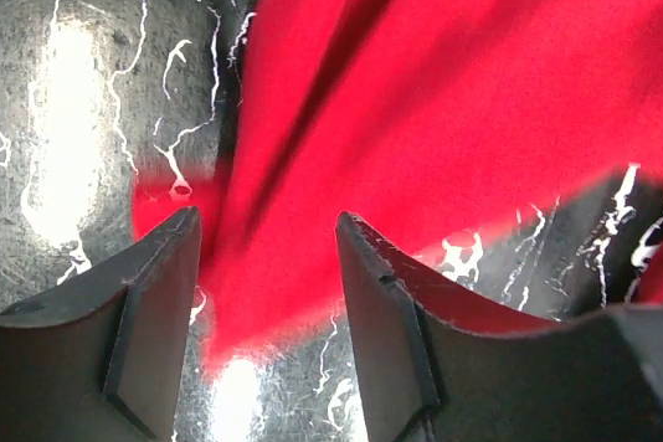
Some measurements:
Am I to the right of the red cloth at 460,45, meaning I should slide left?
no
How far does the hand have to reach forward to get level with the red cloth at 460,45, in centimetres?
Looking down the gripper's axis, the fingertips are behind the red cloth at 460,45 by 9.9 cm.
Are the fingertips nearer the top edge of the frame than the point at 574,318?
Yes.
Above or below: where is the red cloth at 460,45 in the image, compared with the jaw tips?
The red cloth at 460,45 appears above the jaw tips in the image.
